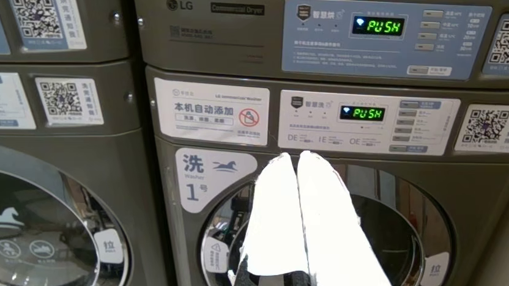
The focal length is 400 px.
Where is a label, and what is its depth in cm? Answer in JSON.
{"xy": [208, 112], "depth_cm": 66.6}
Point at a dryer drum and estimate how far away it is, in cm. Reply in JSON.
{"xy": [14, 238], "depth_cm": 89.1}
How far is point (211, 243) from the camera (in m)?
0.846
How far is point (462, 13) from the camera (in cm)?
54.5
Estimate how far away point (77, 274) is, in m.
0.955
